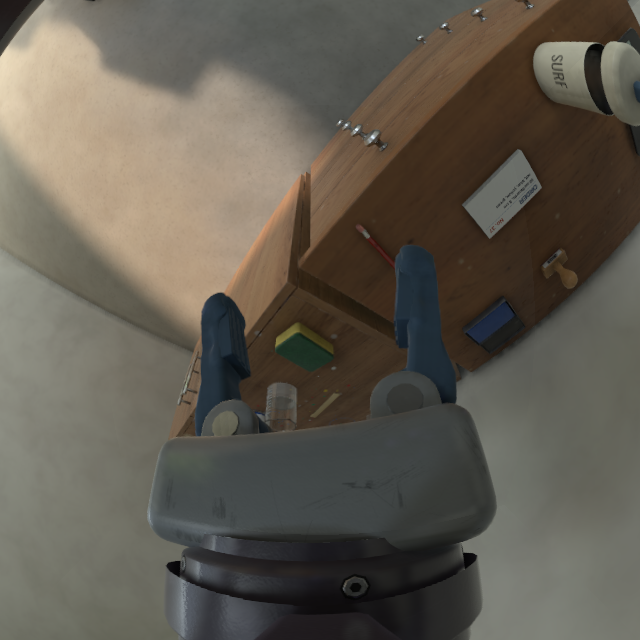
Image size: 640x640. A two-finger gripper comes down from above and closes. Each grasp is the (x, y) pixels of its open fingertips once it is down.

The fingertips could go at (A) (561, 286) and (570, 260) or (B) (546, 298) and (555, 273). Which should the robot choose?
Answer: A

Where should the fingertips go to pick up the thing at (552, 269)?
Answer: [[554, 278], [574, 269]]

